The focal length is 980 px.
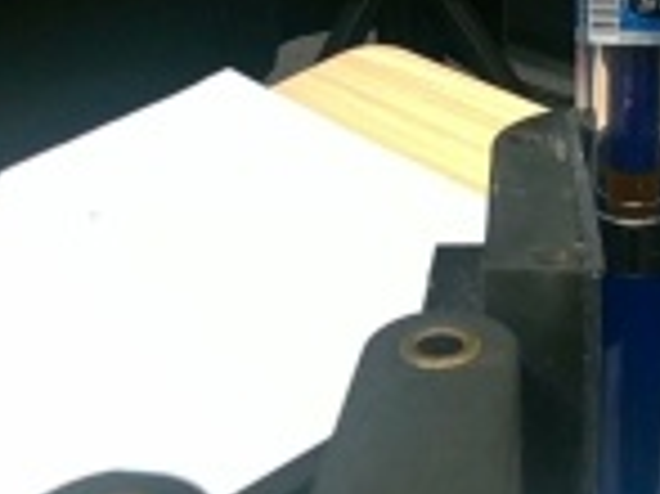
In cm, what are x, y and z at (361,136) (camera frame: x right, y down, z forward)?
(1.6, -5.3, 47.6)

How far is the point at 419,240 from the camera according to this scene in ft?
1.232

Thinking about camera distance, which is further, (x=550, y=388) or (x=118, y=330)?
(x=118, y=330)

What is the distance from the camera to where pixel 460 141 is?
1.509 ft

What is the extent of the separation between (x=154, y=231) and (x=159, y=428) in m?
0.104

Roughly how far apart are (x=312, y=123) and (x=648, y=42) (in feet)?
1.248

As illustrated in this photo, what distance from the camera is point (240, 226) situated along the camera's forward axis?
39.9cm

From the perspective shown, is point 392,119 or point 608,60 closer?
point 608,60

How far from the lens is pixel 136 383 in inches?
13.34

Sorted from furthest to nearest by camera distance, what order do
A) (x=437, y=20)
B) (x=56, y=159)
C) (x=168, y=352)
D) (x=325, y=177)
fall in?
(x=437, y=20) → (x=56, y=159) → (x=325, y=177) → (x=168, y=352)

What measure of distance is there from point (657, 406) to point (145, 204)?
1.142 feet

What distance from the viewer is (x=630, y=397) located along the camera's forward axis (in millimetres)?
89

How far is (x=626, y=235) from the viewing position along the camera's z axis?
0.086 meters

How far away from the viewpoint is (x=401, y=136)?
47.1cm

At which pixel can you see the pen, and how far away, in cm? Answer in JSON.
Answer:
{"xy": [639, 6], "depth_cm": 7.6}

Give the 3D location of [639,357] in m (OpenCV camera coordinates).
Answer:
(0.029, 0.010, 0.089)

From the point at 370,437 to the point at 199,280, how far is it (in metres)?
0.322

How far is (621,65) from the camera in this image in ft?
0.255
